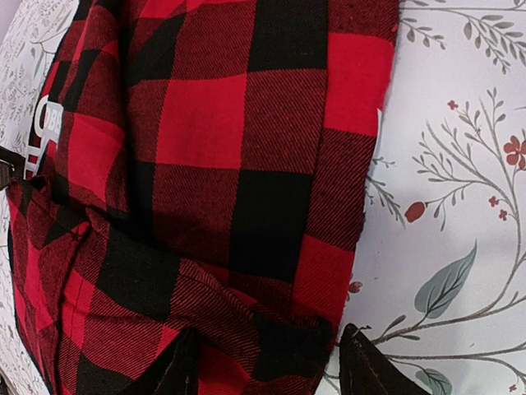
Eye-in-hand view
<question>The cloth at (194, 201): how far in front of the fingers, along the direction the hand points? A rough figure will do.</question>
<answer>0.04 meters.</answer>
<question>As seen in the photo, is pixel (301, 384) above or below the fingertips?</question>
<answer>Below.</answer>
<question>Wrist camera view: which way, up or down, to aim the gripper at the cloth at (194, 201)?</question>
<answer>Up.</answer>
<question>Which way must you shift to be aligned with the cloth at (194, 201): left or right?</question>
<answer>Left.</answer>
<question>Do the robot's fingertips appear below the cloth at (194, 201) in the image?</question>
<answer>Yes.</answer>
